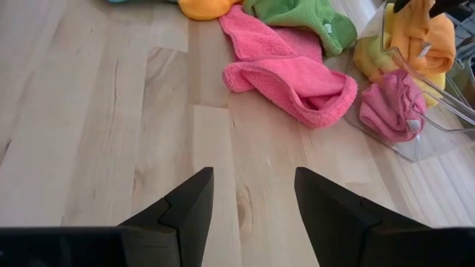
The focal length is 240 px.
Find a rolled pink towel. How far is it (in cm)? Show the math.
Position in the image: (392, 104)
Edges: (373, 83), (416, 137)
Span in the image = √((416 - 373)² + (137 - 83)²) = 69 px
True span ≈ 9.4 cm
Depth = focal length × true span / span in the image = 240 × 9.4 / 69 = 32.7 cm
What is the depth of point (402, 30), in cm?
35.6
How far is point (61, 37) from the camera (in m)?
0.246
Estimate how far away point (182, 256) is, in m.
0.062
